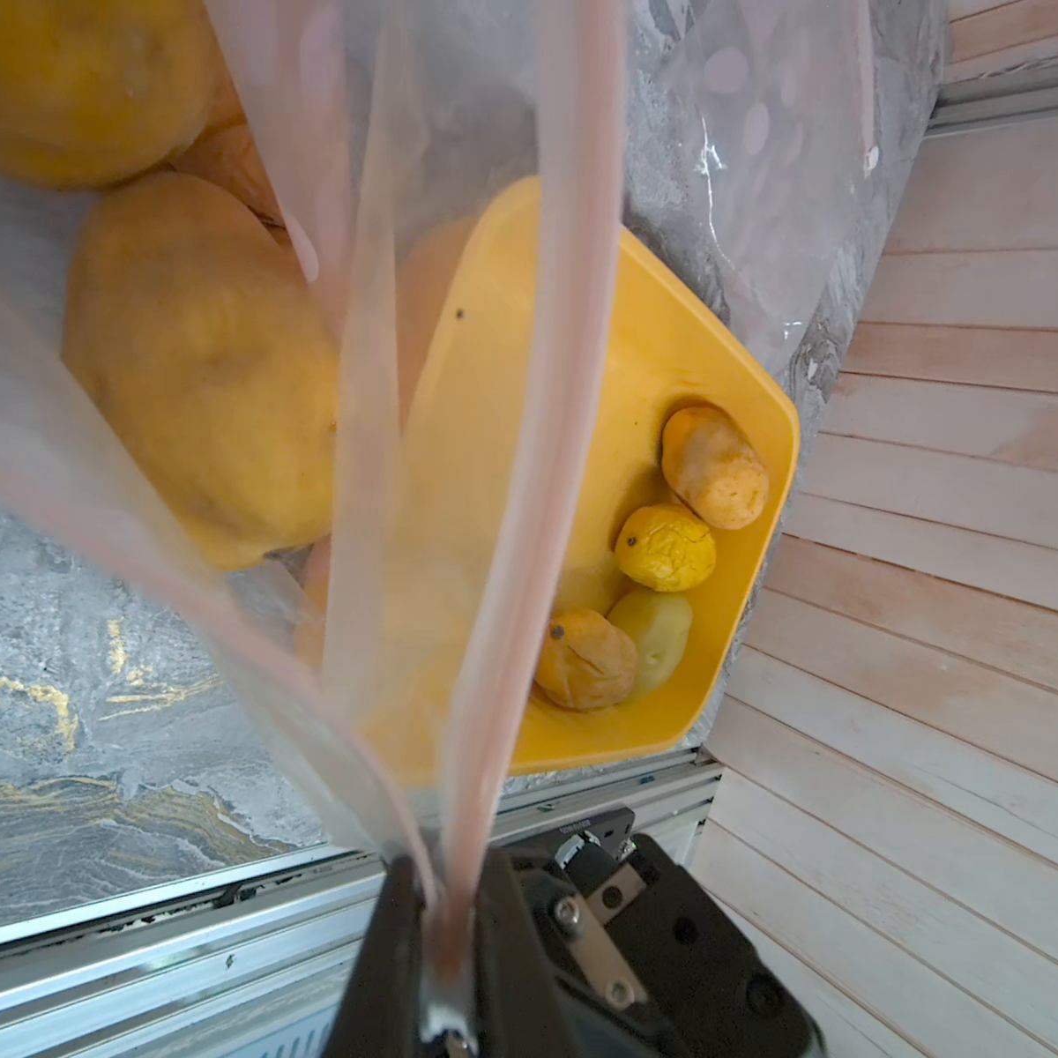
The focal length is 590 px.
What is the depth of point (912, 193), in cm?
63.3
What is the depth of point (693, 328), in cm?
31.9
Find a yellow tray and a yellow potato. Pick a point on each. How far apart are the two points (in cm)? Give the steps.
Yellow tray: pixel (677, 361), depth ≈ 36.5 cm
Yellow potato: pixel (712, 468), depth ≈ 40.3 cm
Gap across the image ≈ 6.9 cm
Depth gap = 40.3 − 36.5 = 3.8 cm
Straight-line distance = √(gap across the image² + depth gap²) = √(6.9² + 3.8²) = 7.9 cm
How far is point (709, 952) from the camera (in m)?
0.15
